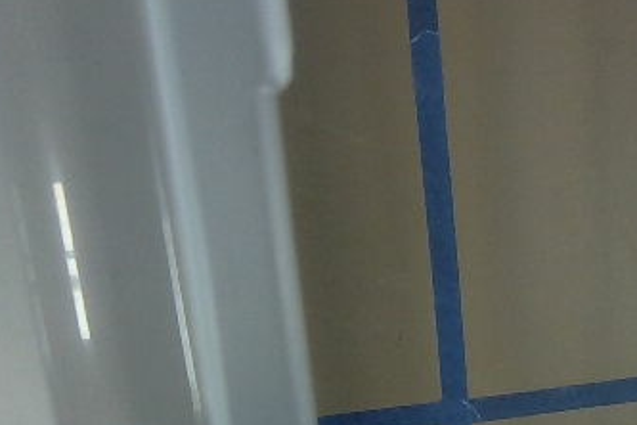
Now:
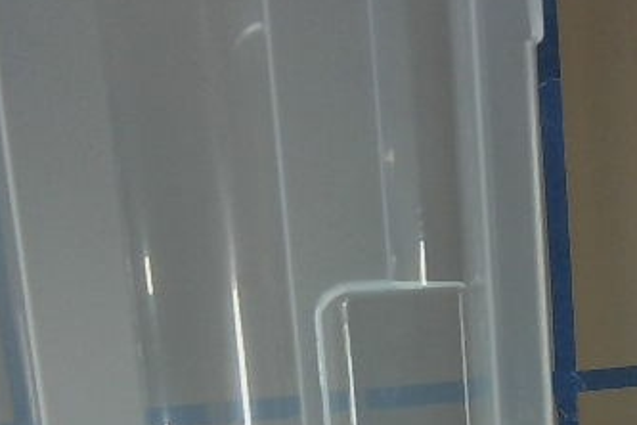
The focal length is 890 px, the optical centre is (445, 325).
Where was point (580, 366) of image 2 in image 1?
[473, 393]
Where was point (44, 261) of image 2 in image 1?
out of view
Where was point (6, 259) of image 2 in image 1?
out of view
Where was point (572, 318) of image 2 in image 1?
[462, 337]
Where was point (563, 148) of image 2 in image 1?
[444, 125]
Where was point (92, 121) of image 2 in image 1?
out of view
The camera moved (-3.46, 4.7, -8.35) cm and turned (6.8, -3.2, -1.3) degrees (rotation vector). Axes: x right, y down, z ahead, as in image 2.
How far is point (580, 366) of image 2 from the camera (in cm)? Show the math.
Match in image 1: (473, 393)
Lens distortion: small
Corrected for the turn = (473, 393) rotated by (-6.8, 3.2, 1.3) degrees = (521, 502)
Parallax in y = 502 - 366 = 136 px
Pixels from centre = 502 - 325 = 177 px
Depth = (focal length * move down - pixels from centre * move ahead) / parallax = (890 * 4.7 - 177 * (-8.35)) / 136 = (4183 - (-1477.95)) / 136 = 5660.95 / 136 = 41.6 cm
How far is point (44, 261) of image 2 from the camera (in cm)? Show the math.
Match in image 1: out of view, so can't triangulate
Depth: about 38.6 cm
